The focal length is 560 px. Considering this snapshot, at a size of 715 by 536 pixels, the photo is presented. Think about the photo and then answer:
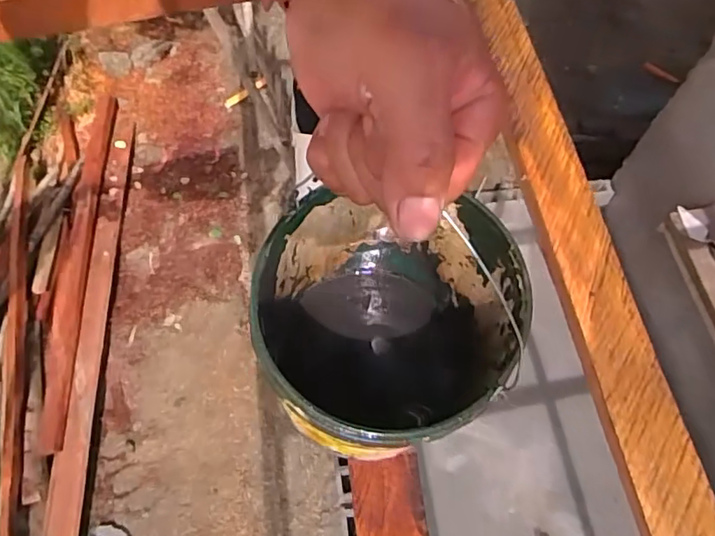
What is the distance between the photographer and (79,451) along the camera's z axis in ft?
7.965

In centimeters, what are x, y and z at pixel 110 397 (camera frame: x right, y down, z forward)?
(-117.1, 61.6, 267.0)

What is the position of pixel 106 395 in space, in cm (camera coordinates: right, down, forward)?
(-119.2, 60.7, 267.3)

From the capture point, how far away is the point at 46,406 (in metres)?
2.520

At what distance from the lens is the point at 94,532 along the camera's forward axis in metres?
2.285

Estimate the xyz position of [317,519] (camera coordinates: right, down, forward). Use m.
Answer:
(-0.168, 1.068, 2.388)

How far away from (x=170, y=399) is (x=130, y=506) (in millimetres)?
502

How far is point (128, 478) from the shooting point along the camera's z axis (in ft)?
8.092

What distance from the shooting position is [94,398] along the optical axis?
2.651 metres

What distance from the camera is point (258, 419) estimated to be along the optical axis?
2665 mm

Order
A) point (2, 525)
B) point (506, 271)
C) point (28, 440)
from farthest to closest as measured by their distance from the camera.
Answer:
point (28, 440)
point (2, 525)
point (506, 271)

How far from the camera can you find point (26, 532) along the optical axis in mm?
2184

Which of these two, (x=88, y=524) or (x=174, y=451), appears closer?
(x=88, y=524)

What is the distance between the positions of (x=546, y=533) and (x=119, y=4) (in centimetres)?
228.3

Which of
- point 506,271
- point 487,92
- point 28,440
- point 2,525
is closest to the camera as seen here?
point 487,92

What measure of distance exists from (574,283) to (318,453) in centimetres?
228.3

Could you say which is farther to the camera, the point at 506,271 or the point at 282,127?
the point at 282,127

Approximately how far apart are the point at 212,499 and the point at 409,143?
8.518 feet

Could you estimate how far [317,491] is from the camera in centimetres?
246.7

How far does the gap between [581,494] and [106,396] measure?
2.155 metres

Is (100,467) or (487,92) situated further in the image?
(100,467)

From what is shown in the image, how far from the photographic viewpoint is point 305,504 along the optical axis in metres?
2.426

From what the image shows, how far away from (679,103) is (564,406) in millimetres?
1400
